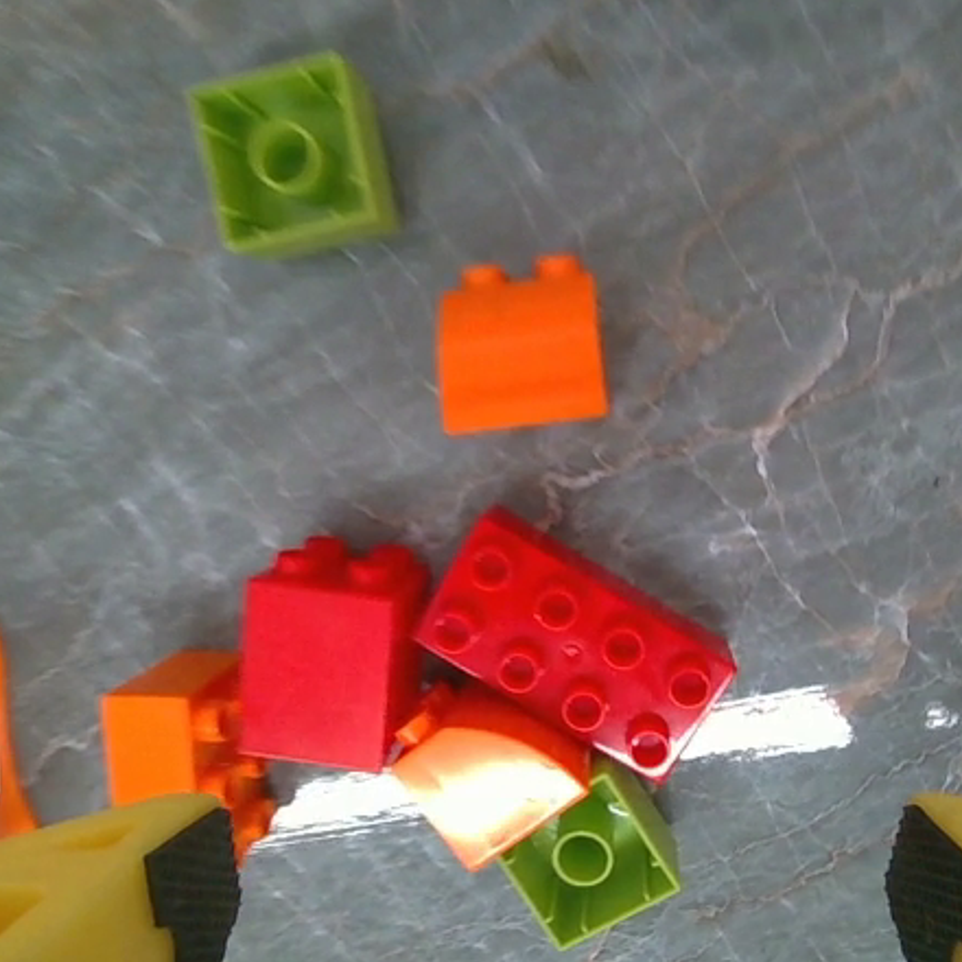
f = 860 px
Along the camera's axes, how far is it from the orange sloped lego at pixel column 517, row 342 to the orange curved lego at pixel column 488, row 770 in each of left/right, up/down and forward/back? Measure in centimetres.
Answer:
left 0.6 cm / down 8.5 cm / forward 1.0 cm
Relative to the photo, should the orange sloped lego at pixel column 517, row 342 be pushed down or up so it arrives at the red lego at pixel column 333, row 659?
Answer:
down
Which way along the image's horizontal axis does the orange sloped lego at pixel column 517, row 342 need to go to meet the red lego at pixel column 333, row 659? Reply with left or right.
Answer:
left
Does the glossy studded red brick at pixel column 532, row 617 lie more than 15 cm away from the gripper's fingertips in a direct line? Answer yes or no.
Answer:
no
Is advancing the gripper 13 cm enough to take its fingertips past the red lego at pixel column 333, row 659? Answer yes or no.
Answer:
yes
